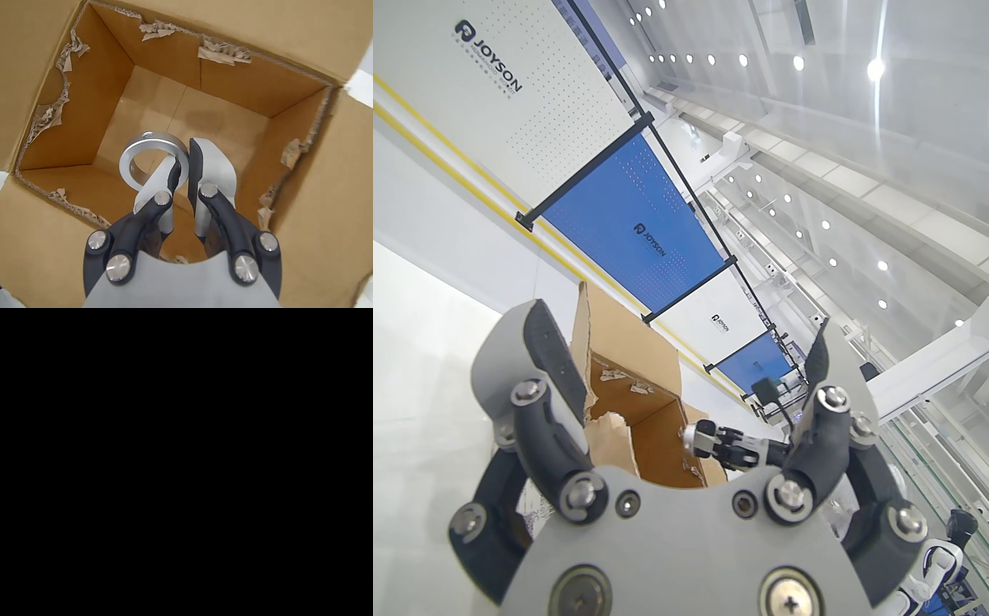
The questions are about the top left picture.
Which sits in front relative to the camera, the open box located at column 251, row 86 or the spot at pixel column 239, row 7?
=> spot at pixel column 239, row 7
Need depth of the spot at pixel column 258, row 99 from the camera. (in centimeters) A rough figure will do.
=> 26
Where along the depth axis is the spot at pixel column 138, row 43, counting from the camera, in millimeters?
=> 247
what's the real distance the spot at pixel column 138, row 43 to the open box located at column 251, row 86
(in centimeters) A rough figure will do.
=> 18
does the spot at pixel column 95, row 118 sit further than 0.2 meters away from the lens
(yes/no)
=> yes
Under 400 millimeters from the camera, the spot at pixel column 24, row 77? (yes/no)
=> yes
